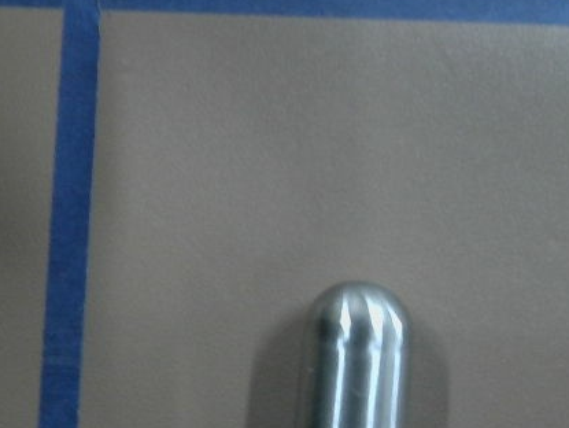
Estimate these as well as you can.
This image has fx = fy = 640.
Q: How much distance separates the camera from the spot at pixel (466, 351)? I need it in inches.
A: 6 in.
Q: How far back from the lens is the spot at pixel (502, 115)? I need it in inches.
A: 6 in.
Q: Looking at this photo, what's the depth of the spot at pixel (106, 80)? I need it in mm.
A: 159 mm.
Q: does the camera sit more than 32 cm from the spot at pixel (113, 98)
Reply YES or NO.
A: NO.
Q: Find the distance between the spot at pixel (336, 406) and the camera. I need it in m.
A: 0.14 m.
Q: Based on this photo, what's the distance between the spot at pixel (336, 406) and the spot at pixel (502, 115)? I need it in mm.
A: 81 mm.
